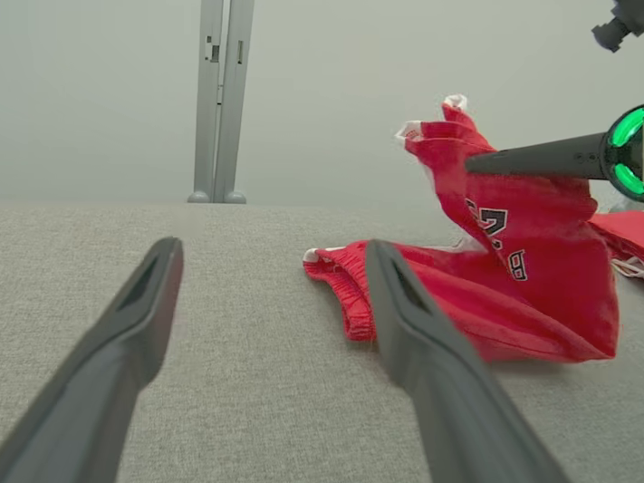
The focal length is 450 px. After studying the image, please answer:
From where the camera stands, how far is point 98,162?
695 millimetres

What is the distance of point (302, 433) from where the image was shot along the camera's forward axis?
23.9 cm

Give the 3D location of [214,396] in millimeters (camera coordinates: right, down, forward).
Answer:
(-61, 88, 245)

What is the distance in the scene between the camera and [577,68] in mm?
907

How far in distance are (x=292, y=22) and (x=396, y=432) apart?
63.4 cm

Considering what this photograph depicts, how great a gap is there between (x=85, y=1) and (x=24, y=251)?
17.48 inches

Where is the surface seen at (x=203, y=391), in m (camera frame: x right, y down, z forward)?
(-0.068, 0.085, 0.246)

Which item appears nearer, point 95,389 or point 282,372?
point 95,389

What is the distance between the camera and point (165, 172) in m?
0.743

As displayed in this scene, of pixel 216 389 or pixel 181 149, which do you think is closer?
pixel 216 389

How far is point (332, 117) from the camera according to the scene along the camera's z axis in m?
0.793

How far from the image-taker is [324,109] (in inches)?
30.69

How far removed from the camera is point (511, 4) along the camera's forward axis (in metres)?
0.793

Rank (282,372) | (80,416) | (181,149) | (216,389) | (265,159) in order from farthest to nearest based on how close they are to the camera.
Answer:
(265,159) > (181,149) > (282,372) > (216,389) > (80,416)

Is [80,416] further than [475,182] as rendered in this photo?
No

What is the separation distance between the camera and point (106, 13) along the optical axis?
1.938 ft

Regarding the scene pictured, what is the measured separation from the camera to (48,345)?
0.813 ft

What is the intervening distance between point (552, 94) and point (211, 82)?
0.669 m

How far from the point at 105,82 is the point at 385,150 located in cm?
51.2

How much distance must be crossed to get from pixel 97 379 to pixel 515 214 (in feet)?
0.964

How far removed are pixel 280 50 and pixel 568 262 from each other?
0.559 metres

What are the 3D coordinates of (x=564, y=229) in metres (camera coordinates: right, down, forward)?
(0.153, -0.008, 0.302)

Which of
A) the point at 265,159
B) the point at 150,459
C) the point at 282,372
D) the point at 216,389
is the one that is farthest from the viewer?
the point at 265,159
